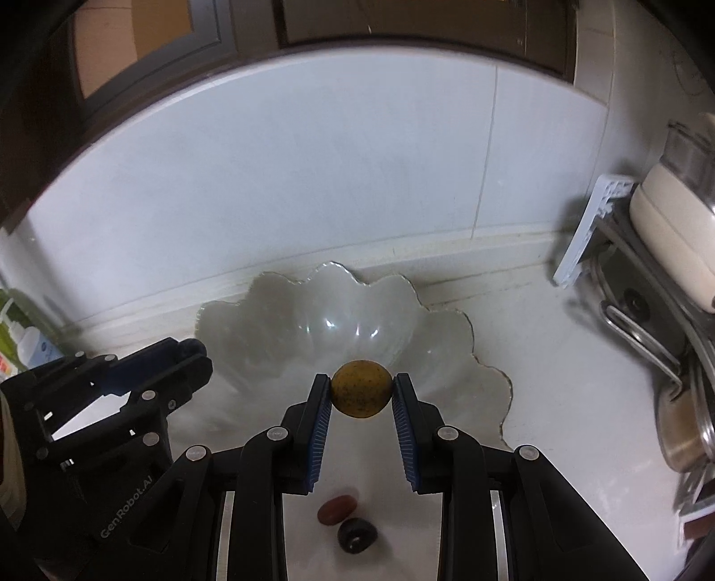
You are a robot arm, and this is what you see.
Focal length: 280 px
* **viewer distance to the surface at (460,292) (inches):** 12.2
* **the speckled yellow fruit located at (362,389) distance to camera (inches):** 4.3
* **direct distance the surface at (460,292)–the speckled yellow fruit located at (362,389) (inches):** 9.3
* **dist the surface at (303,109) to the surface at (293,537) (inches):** 12.8
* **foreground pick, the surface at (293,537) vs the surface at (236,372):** surface at (293,537)
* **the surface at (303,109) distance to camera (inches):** 6.4
